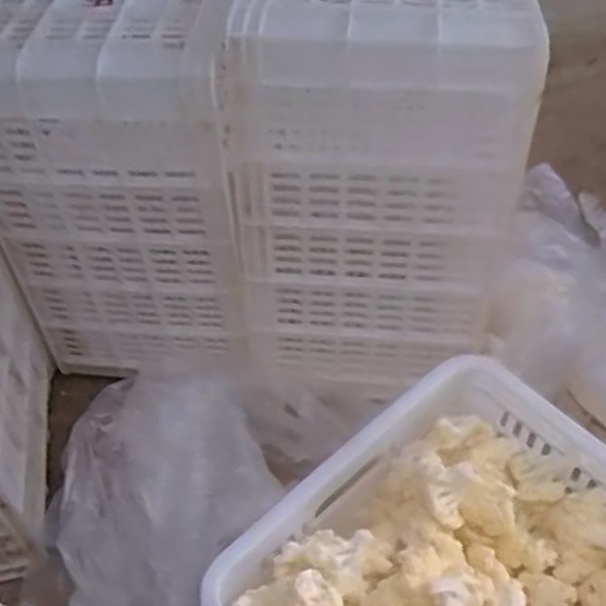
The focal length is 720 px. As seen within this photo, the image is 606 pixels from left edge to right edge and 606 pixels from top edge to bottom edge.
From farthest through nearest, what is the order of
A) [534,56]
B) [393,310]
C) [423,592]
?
[393,310] > [534,56] > [423,592]

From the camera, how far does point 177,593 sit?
0.717 meters

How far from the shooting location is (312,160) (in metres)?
0.740

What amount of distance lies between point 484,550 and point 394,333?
0.314m

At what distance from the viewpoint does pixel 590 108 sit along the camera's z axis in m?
1.372

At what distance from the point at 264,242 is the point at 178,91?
19.0 cm

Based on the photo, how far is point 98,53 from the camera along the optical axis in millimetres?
694

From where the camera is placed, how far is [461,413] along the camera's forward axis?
699 millimetres

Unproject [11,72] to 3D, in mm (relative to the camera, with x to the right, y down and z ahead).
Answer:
(-289, -229, 702)

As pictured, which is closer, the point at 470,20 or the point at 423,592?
the point at 423,592

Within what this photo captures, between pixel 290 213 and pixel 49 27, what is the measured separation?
313 mm

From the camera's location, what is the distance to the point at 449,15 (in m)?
0.664

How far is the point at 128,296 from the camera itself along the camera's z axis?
2.907 feet

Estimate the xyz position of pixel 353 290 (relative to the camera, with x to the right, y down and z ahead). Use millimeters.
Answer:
(59, -15, 834)

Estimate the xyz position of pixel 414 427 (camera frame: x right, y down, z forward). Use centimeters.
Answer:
(10.7, 12.0, 69.2)

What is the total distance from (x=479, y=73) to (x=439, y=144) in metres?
0.080

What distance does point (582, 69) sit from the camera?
1439 mm

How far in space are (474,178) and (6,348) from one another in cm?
54.5

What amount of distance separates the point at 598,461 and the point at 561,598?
0.384 feet

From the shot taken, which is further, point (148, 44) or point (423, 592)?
point (148, 44)

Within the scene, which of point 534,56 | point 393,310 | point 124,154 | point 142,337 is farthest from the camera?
point 142,337

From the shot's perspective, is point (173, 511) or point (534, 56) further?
point (173, 511)

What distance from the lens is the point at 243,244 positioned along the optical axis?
31.27 inches
